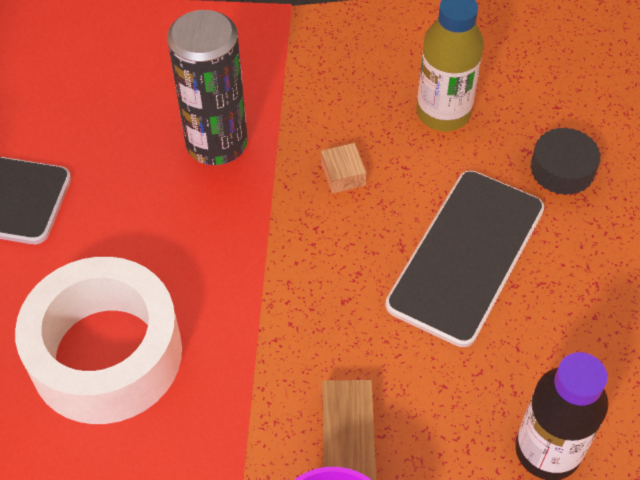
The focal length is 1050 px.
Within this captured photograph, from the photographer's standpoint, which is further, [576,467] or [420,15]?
[420,15]

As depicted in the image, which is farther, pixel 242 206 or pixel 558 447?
pixel 242 206

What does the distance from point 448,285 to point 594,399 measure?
18.9cm

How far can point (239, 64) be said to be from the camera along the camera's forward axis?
81.3 centimetres

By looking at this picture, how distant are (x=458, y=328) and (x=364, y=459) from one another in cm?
13.2

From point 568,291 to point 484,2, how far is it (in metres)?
0.320

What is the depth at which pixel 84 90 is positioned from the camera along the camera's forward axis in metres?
0.934

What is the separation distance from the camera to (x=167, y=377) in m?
0.761

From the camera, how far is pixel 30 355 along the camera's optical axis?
0.734 metres

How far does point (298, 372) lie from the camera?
780 mm

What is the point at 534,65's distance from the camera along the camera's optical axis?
37.38 inches

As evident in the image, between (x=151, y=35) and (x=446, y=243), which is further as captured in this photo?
(x=151, y=35)

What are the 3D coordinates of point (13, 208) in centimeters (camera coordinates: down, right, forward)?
(-2.6, -24.8, 85.3)

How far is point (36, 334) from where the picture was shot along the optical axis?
2.438ft

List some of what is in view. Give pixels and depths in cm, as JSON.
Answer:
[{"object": "phone", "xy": [465, 258], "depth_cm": 82.5}, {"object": "can", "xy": [209, 85], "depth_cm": 80.0}]

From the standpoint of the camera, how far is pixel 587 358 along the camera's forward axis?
654 mm

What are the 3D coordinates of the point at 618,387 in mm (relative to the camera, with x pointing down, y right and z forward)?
(108, 219, 773)

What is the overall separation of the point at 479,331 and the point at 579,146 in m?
0.190
